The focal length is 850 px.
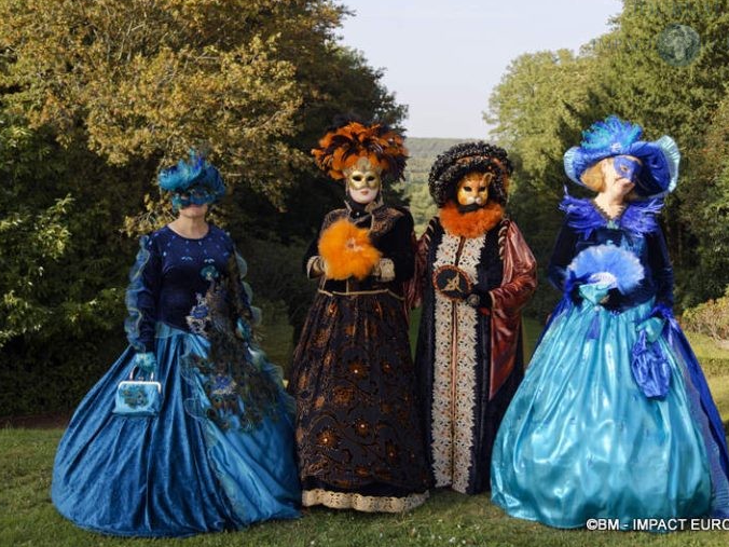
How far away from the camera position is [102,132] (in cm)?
1198

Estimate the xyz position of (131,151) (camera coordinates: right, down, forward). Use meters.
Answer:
(-3.26, -1.70, 12.00)

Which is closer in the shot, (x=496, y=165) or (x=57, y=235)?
(x=496, y=165)

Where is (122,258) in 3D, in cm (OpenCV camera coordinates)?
(-376, -23, 1335)

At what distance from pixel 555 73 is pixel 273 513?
40323mm

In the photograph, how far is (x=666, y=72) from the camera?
76.3 feet

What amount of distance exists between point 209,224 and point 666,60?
2097cm

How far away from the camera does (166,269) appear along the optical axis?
5.16m

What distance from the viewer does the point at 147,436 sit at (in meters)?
4.95

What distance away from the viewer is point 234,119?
13.5 metres

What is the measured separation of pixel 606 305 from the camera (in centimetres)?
531

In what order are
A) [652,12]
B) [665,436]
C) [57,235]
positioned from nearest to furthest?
[665,436] → [57,235] → [652,12]

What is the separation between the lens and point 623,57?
81.1ft

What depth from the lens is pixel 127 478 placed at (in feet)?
15.9

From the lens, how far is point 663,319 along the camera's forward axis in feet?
17.3

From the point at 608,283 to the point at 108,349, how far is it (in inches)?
404

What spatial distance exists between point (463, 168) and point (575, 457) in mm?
1982

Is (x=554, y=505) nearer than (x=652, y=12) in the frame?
Yes

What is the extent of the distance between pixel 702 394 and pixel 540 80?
4067 centimetres

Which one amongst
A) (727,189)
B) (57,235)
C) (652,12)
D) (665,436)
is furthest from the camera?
(652,12)

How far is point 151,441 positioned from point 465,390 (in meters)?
2.07

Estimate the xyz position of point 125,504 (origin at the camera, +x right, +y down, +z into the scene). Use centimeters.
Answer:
(-135, 130, 485)

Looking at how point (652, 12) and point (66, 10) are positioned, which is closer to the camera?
point (66, 10)
